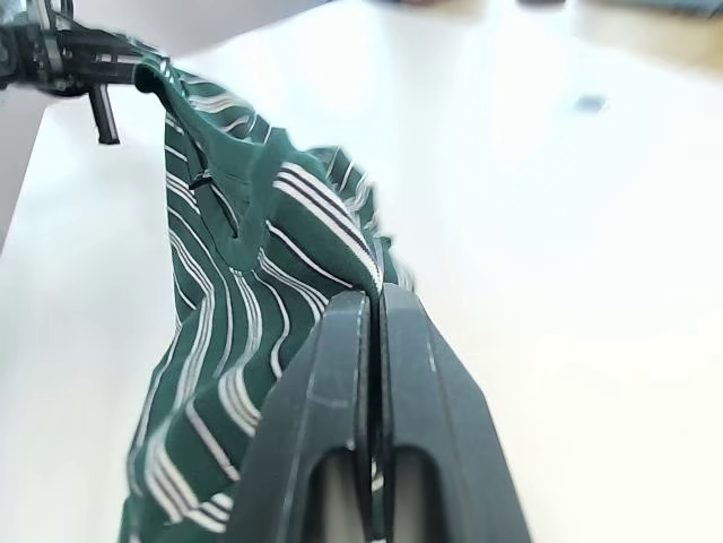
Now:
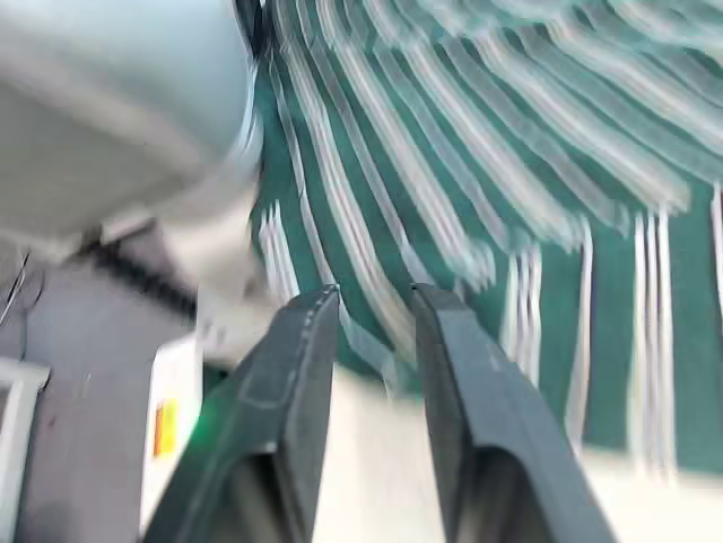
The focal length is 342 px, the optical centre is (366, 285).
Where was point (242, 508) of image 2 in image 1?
on the gripper
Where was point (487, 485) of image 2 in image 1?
on the gripper
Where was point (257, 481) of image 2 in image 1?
on the gripper
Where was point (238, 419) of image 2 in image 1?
on the gripper
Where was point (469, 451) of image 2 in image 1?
on the gripper
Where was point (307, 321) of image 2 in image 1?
on the gripper
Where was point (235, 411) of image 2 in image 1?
on the gripper
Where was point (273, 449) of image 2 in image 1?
on the gripper
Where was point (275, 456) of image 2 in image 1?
on the gripper
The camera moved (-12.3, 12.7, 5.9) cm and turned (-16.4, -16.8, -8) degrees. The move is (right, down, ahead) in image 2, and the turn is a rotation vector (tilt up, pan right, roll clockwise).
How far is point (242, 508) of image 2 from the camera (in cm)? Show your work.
Same point in image 1: it moves with the camera, so can't triangulate
Estimated depth ~ 5.1 cm
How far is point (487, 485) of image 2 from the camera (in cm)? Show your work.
Same point in image 1: it moves with the camera, so can't triangulate
Estimated depth ~ 5.1 cm
